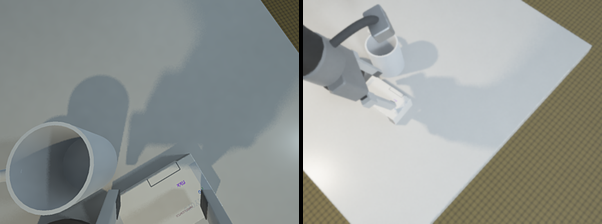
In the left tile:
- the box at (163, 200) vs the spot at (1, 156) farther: The spot at (1, 156)
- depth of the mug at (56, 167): 19 centimetres
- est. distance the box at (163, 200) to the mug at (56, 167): 12 centimetres
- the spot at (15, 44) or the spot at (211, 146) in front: The spot at (211, 146)
